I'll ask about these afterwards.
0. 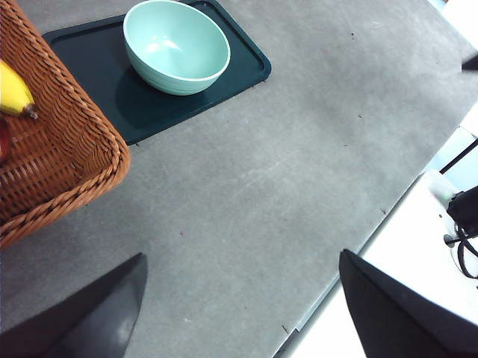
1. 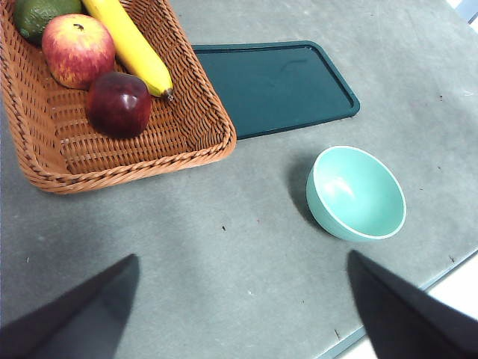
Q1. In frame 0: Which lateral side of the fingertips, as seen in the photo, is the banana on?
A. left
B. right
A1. A

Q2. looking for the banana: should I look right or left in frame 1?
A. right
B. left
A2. B

